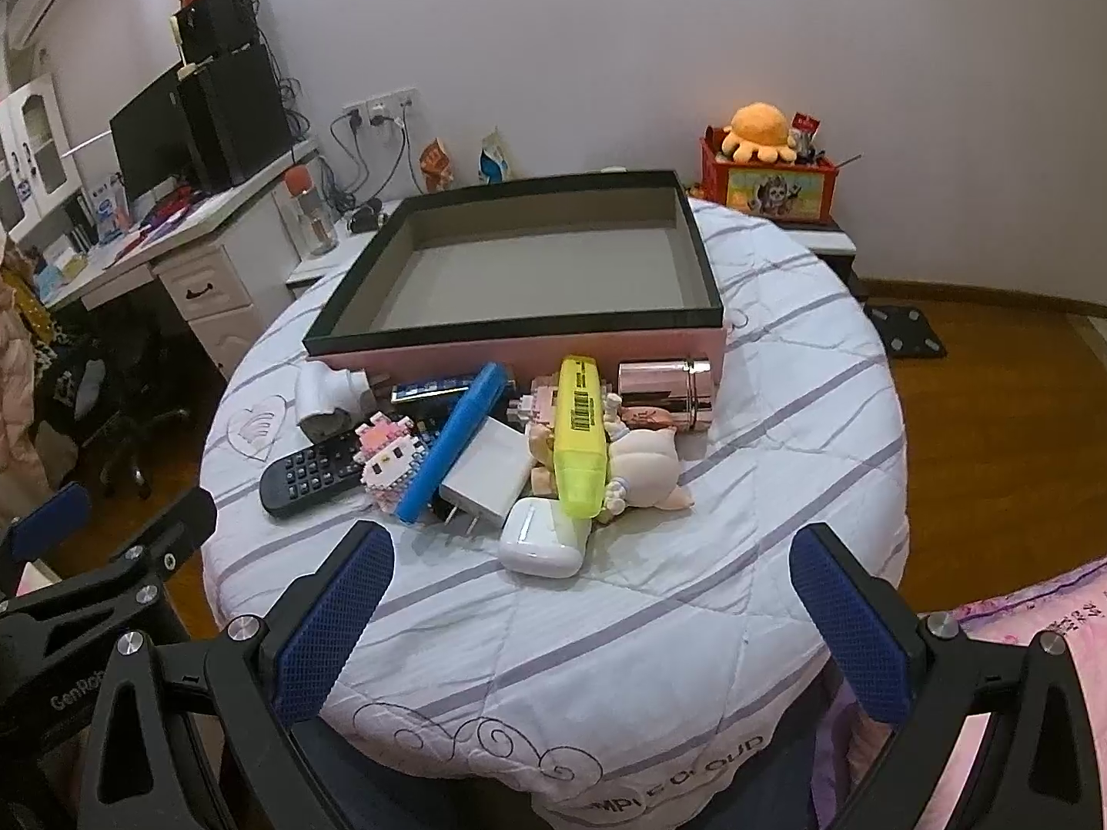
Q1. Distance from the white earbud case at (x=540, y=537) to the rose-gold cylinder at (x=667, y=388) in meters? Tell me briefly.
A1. 0.105 meters or so.

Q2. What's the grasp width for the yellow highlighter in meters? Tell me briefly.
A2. Looks like 0.028 meters.

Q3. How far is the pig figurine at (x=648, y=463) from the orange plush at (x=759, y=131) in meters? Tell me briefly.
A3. About 1.045 meters apart.

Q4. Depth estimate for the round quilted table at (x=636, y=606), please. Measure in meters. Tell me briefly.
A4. About 0.206 meters from the camera.

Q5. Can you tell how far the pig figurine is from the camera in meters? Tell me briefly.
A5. Somewhere near 0.229 meters.

